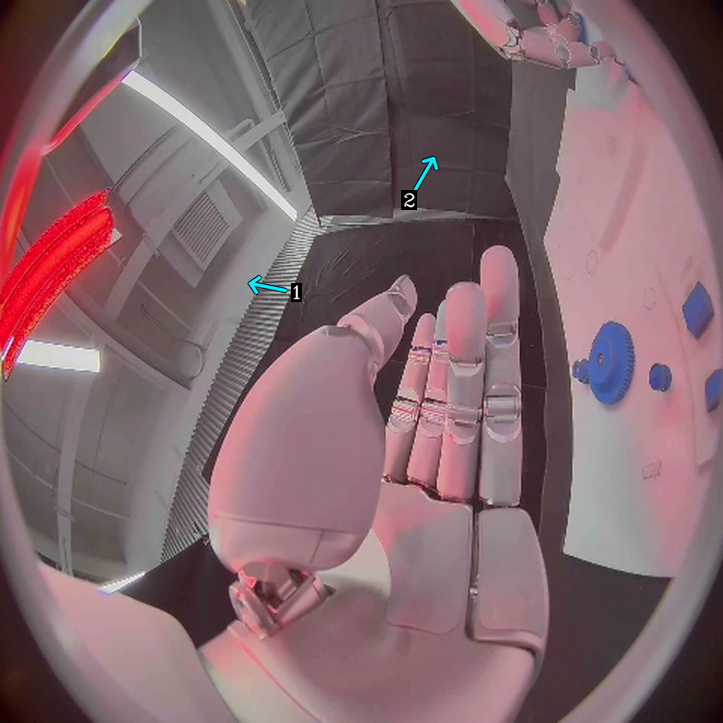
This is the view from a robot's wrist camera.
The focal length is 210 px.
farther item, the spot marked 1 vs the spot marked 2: spot marked 1
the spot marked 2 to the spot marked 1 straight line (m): 1.439
